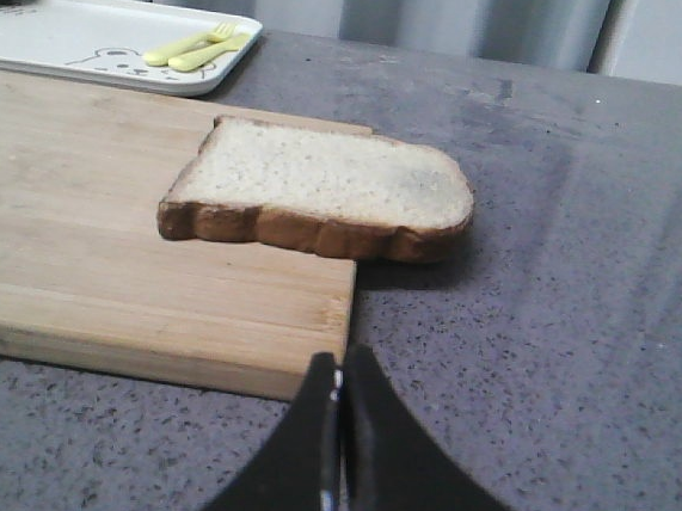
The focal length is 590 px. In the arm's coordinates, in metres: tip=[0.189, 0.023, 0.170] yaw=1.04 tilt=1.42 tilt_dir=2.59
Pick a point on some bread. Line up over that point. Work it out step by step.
Bread: pixel (329, 194)
Spot straight below the gripper: below the picture
Gap right in the picture ≈ -0.004 m
Gap up in the picture ≈ 0.157 m
Picture right, in the arm's axes = (cos(yaw), sin(yaw)) = (cos(1.04), sin(1.04)) = (0.506, 0.862)
Picture up, in the arm's axes = (-sin(yaw), cos(yaw)) = (-0.862, 0.506)
Move = gap right * picture right + gap up * picture up = -0.004 * (0.506, 0.862) + 0.157 * (-0.862, 0.506) = (-0.137, 0.076) m
Goal = tip + move = (0.189, 0.023) + (-0.137, 0.076) = (0.052, 0.099) m
Length of the move = sqrt((-0.137)^2 + 0.076^2) = 0.157 m
Lined up before moving (within 0.02 m)? 0.157 >= 0.02, so no
